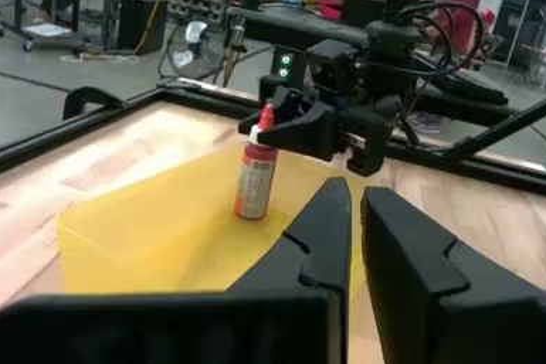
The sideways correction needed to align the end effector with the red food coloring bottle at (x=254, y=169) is 3.1 inches left.
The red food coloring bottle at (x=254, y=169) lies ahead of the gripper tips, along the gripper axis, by 13.1 inches.
